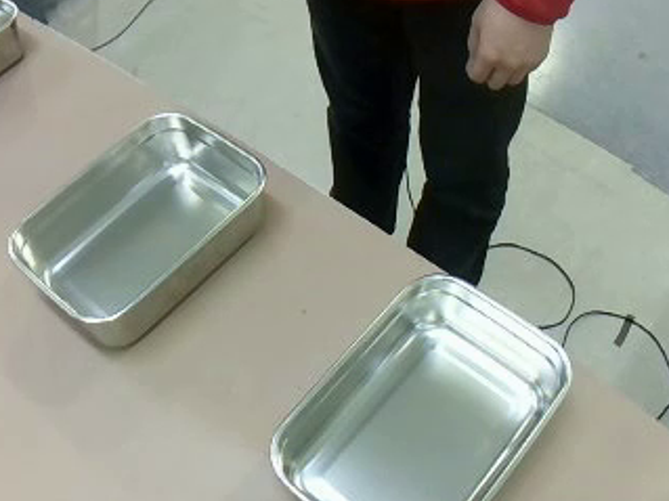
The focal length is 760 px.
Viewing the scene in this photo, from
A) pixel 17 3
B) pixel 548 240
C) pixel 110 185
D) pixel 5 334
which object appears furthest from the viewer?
pixel 17 3

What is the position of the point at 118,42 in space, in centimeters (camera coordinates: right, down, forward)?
(-63.4, -63.4, 215.8)

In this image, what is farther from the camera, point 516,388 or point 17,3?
point 17,3

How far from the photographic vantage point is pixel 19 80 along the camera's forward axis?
72.7cm

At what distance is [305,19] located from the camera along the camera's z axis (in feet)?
7.194

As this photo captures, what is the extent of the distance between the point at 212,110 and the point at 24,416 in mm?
1541

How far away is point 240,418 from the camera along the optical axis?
0.512 meters

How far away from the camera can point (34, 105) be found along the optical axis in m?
0.704

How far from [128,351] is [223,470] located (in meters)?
0.121

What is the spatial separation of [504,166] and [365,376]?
749 mm

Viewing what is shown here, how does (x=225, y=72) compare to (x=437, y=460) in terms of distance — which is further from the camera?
(x=225, y=72)

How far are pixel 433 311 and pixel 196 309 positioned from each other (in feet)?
0.583

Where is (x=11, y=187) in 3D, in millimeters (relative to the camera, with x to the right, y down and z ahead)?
(-290, -62, 642)

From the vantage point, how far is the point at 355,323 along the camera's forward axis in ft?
1.821

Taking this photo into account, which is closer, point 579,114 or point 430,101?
point 430,101

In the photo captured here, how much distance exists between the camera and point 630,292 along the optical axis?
1.622 m

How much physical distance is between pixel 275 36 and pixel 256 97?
0.864ft

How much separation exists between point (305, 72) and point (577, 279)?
0.925 m

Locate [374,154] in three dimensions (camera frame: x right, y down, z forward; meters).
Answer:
(0.070, -0.168, 1.312)

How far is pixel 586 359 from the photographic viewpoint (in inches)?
60.03

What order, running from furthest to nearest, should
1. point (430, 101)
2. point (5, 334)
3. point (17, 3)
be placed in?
point (17, 3)
point (430, 101)
point (5, 334)

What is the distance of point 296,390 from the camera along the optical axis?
20.64 inches

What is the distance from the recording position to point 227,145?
59.3 centimetres
